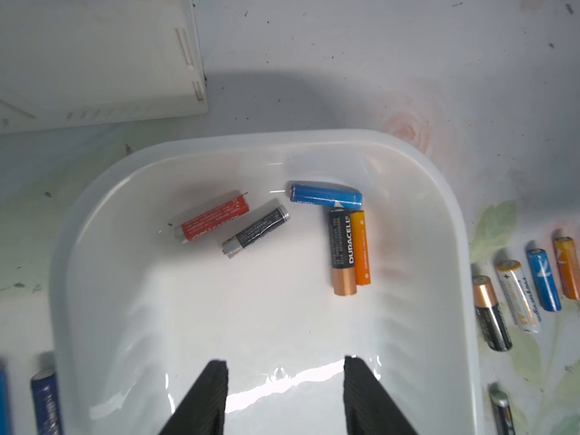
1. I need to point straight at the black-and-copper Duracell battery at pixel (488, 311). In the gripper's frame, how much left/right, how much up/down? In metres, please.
Right 0.137 m, down 0.057 m
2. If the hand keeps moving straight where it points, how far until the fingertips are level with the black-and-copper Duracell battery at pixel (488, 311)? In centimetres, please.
7.3 cm
